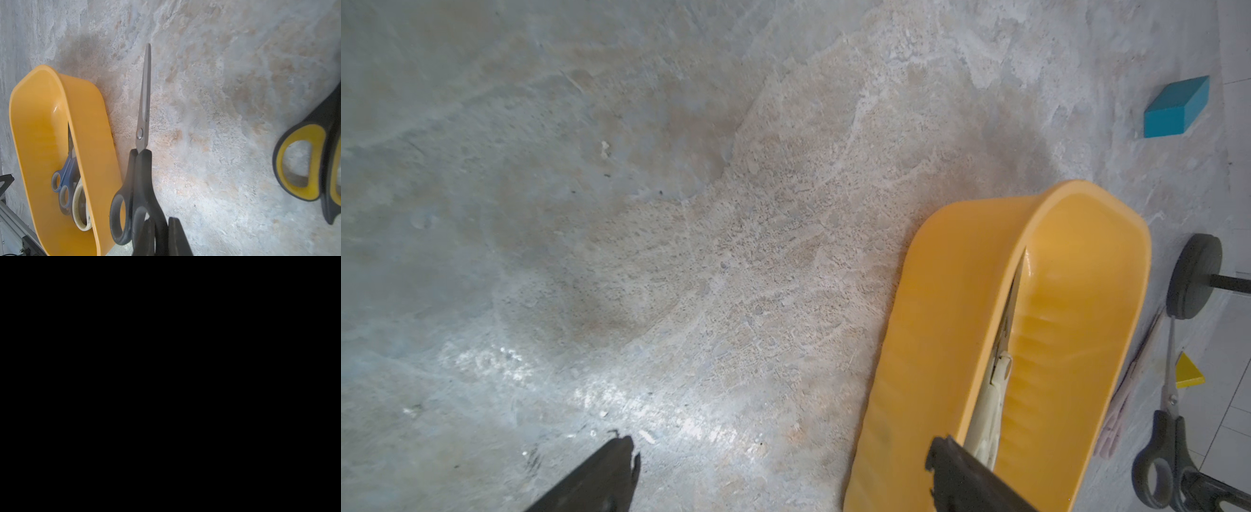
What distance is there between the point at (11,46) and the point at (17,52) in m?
Approximately 0.034 metres.
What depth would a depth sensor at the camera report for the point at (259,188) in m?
Approximately 0.155 metres.
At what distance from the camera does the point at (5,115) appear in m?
Approximately 0.439 metres.
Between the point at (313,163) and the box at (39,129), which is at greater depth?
The box at (39,129).
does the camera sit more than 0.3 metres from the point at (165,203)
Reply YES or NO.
NO.
